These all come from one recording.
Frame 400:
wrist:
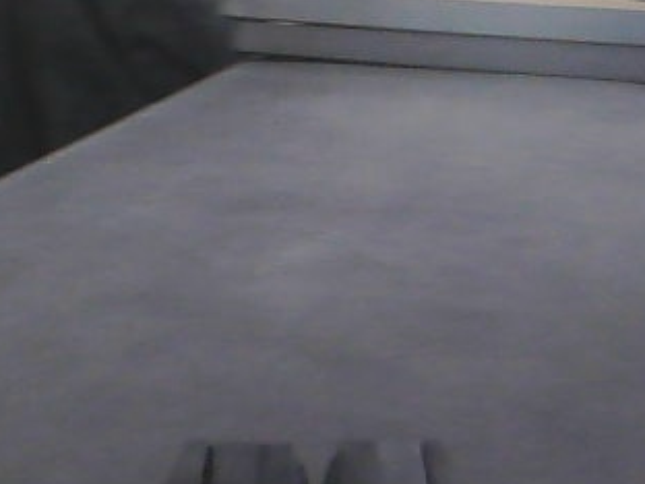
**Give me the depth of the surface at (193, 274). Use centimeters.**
59.4 centimetres

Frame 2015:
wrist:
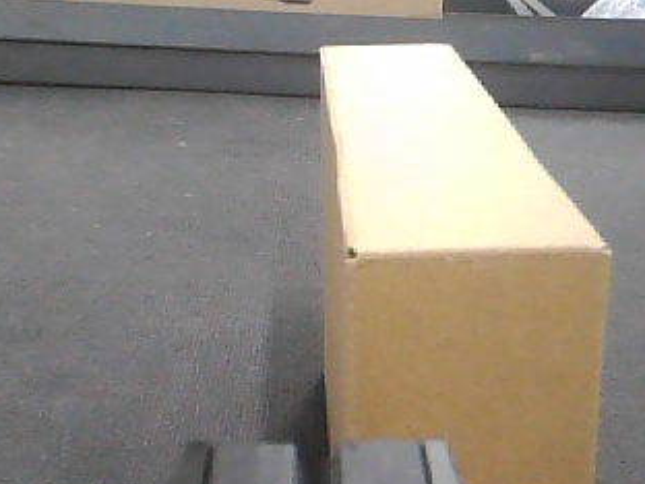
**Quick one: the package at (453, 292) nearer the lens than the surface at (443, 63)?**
Yep

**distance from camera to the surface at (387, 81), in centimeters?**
35.8 centimetres

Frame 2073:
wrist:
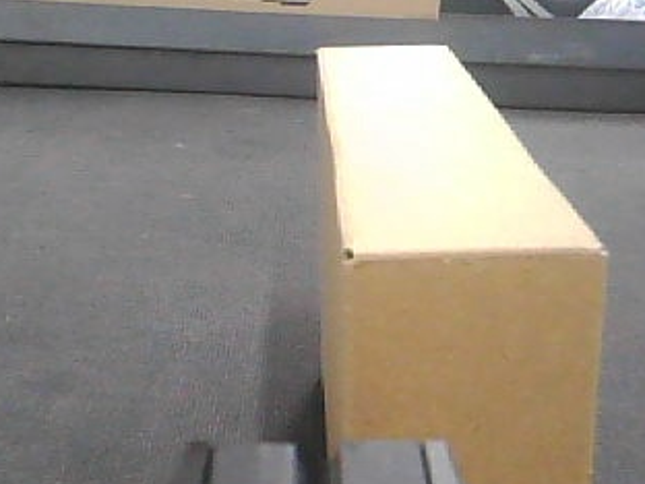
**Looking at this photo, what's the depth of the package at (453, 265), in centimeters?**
21.1 centimetres

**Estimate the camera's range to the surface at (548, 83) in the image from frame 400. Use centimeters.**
111.1 centimetres

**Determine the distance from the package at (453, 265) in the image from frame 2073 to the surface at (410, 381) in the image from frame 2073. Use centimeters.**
2.7 centimetres

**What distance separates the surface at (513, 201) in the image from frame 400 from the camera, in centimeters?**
72.5 centimetres

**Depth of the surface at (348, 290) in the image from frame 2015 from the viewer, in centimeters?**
21.6 centimetres

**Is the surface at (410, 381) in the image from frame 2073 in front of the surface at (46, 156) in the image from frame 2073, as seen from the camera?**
Yep

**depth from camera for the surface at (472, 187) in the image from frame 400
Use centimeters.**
75.4 centimetres

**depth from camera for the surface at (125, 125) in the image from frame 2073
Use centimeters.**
84.7 centimetres

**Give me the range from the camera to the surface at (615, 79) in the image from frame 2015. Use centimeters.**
95.5 centimetres

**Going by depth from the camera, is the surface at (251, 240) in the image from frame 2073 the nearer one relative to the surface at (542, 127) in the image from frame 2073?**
Yep

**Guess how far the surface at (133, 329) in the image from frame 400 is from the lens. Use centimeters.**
52.1 centimetres

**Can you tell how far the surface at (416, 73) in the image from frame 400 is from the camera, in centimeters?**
114.3 centimetres

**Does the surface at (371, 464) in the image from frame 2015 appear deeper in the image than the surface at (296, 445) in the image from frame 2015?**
Nope

